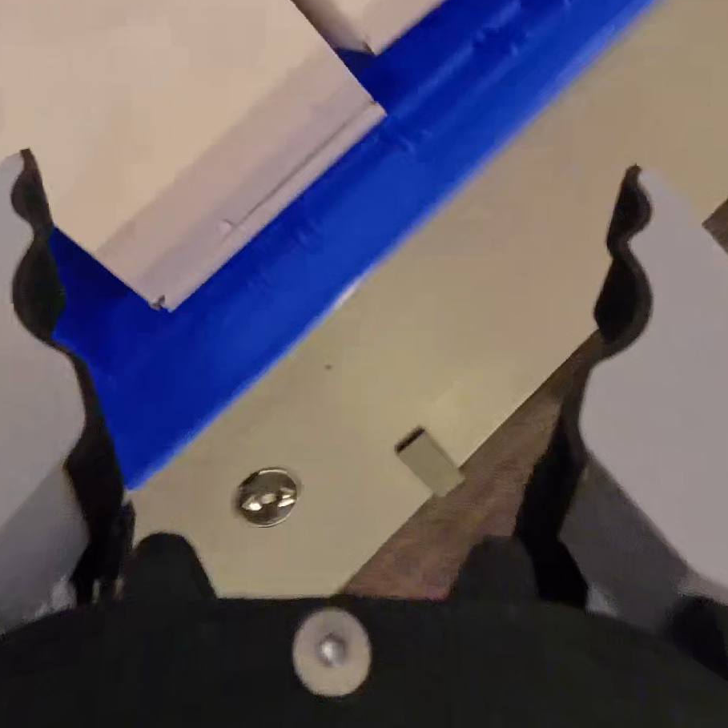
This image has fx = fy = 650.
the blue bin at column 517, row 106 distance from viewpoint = 0.183 m
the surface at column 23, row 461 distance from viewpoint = 0.070 m
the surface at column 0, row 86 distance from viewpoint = 0.169 m
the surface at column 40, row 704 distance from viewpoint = 0.053 m
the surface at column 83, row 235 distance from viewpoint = 0.200 m
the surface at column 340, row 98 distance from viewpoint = 0.204 m
